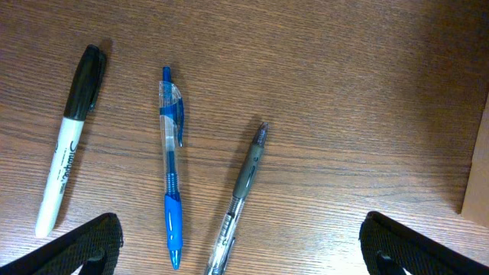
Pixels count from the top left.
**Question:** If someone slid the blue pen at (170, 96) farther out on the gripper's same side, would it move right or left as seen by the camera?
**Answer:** left

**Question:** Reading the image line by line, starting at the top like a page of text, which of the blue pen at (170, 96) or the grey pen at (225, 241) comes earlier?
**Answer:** the blue pen

